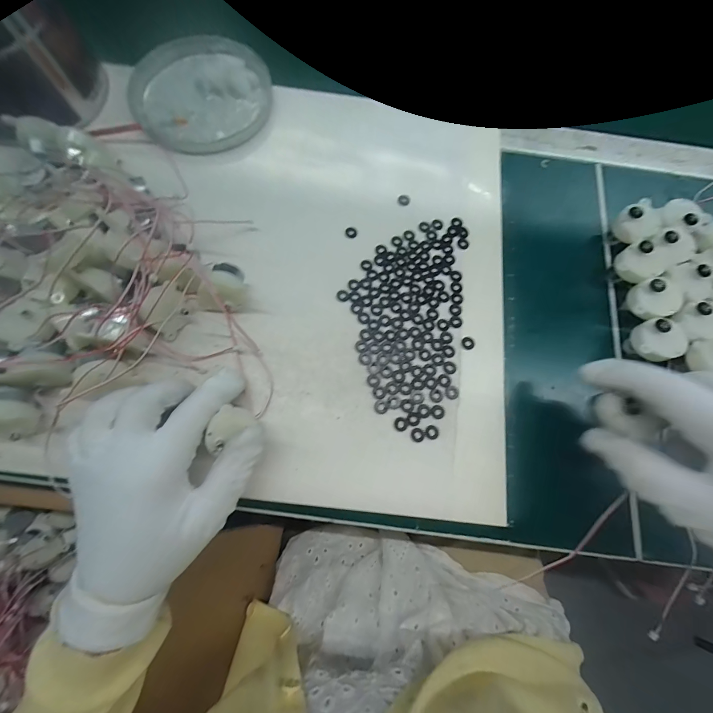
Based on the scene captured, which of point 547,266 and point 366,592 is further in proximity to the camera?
point 366,592

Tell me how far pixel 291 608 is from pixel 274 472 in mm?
177

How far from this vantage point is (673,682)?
83.2cm

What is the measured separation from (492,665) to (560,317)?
29.0 cm

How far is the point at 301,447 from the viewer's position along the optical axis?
0.729 ft

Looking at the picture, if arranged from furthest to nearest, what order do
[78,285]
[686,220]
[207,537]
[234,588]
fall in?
1. [234,588]
2. [686,220]
3. [78,285]
4. [207,537]

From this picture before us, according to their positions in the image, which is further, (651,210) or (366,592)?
(366,592)

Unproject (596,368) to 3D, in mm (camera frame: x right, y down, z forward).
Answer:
(154, 8, 195)

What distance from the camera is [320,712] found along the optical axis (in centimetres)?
18.5

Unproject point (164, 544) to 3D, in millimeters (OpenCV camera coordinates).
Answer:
(-110, 108, 174)

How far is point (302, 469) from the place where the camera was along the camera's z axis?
0.719ft

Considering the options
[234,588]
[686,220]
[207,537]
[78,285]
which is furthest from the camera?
[234,588]

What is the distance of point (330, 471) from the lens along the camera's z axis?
221mm

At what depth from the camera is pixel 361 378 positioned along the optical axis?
23.6 centimetres

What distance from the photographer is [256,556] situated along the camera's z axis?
0.324m

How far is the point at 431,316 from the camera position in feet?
0.830

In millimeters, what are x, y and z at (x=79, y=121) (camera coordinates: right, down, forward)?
(-252, -214, 278)

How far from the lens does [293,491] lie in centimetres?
21.4

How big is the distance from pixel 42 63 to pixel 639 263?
0.510 meters

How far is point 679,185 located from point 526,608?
1.433ft

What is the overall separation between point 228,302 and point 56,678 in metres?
0.250

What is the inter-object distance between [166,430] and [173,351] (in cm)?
7.3

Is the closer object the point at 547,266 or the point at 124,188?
the point at 124,188
